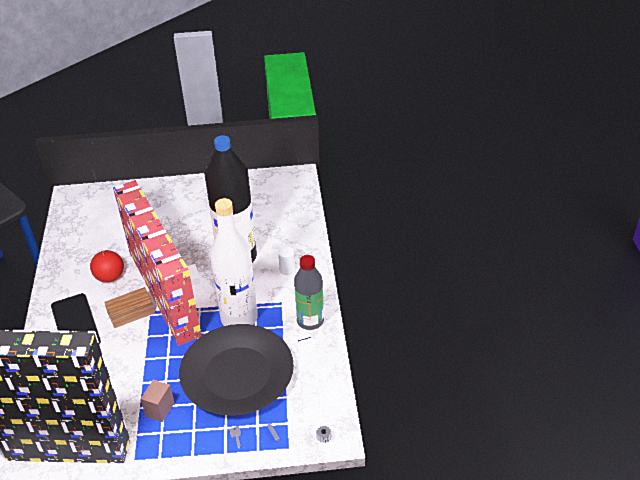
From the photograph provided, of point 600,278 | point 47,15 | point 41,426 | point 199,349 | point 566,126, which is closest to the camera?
point 41,426

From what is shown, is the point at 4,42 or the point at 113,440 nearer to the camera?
the point at 113,440

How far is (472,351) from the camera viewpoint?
8.778ft

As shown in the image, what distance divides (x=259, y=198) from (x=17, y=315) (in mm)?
1338

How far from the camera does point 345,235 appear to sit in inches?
122.05

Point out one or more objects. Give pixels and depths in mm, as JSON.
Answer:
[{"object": "box", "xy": [58, 399], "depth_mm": 1293}, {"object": "bottle", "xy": [233, 187], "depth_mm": 1610}]

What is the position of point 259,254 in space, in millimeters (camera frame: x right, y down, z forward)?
(-133, 32, 1792)

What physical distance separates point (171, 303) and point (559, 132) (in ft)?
8.159

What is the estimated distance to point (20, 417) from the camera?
133.2cm

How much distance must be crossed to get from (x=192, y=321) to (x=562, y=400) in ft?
4.645

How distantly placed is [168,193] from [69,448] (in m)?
0.735

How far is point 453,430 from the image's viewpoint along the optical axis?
96.71 inches

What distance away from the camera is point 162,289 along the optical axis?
1.534m

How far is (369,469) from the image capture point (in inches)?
93.19

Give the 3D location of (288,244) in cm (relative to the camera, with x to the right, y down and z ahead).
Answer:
(-7.0, 1.0, 181.4)

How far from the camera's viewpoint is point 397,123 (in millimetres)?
3628

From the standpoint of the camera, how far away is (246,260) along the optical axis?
4.997 feet

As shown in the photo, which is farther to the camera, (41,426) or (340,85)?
(340,85)
